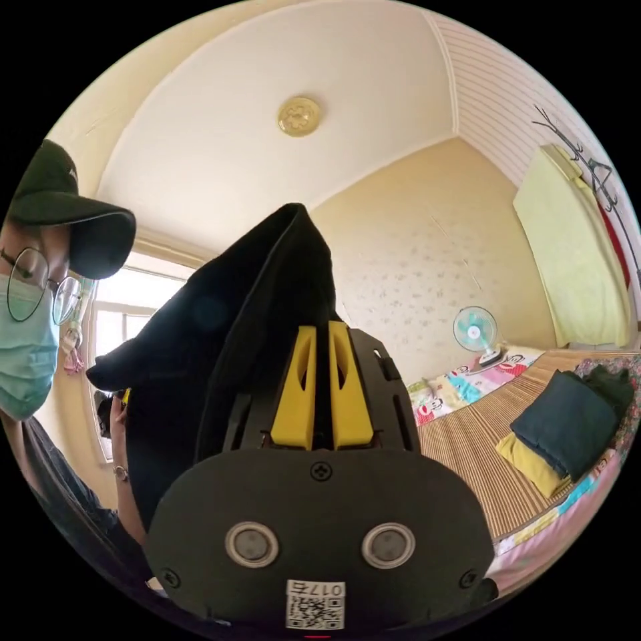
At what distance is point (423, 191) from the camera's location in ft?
4.147

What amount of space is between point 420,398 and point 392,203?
1.641 metres

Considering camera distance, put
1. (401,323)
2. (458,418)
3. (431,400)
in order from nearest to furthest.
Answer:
(458,418) < (431,400) < (401,323)

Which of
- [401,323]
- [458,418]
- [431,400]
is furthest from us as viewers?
[401,323]

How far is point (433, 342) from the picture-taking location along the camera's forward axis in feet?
4.279

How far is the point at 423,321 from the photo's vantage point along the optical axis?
52.73 inches

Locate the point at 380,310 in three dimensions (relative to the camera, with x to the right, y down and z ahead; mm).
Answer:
(515, -135, 1509)

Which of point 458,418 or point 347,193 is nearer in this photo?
point 458,418

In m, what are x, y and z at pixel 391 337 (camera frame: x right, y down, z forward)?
(0.595, 0.087, 1.469)

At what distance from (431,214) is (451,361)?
1.243 m

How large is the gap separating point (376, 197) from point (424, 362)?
60.81 inches

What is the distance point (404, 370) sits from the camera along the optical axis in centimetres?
141.6

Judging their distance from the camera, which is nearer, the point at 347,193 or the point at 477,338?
the point at 477,338

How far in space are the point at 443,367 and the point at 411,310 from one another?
52.4cm

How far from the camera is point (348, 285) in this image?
5.388ft

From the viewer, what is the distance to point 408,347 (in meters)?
1.403

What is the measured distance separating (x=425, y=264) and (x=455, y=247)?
0.995 ft

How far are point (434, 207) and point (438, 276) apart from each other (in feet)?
2.110

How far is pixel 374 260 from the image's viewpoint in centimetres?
152.0

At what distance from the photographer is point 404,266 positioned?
1.404 m

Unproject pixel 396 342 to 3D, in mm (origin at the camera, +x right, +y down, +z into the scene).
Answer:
(631, 130, 1453)

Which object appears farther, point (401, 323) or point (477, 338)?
point (401, 323)

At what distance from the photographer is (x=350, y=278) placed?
1633mm
